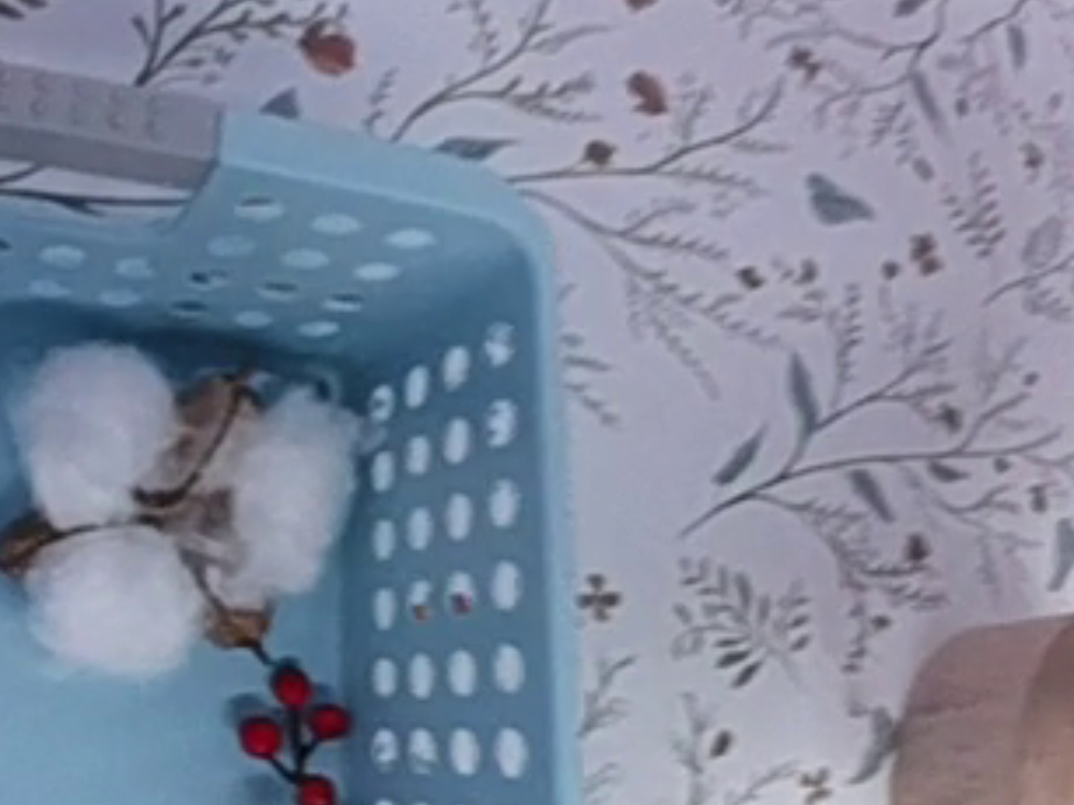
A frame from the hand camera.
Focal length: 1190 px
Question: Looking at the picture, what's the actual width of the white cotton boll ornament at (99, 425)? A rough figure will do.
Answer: That'd be about 31 millimeters.

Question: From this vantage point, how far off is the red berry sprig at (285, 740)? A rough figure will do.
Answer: Somewhere near 250 millimeters.

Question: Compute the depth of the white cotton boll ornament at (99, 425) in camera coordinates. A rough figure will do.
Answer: Approximately 221 millimeters.

